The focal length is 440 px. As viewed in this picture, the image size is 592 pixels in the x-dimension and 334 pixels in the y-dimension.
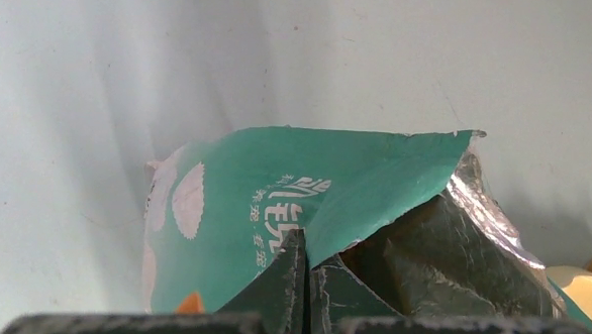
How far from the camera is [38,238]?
20.11 inches

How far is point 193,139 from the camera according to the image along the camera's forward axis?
1.618 feet

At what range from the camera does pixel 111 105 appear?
19.98 inches

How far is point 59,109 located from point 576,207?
582 millimetres

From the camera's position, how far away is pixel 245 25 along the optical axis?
491mm

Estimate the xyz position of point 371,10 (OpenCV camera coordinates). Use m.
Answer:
(0.082, -0.169, 0.474)

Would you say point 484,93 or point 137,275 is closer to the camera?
point 484,93

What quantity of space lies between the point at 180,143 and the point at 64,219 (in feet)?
0.535

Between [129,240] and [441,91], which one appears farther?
[129,240]

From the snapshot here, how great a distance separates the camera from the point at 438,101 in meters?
0.460

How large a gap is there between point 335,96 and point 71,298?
14.94 inches

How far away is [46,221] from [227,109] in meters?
0.249

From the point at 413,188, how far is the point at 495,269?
52 mm

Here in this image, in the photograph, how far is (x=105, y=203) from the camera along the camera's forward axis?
0.503 meters

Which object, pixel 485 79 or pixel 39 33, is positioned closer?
pixel 485 79

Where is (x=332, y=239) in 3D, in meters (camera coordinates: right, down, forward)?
(0.011, 0.021, 0.125)

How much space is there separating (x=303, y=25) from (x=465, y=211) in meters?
0.377

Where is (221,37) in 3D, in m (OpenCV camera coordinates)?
(-0.082, -0.144, 0.494)

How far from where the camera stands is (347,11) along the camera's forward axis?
0.478m

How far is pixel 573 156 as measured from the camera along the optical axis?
44.0 cm

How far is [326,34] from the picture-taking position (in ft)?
1.572
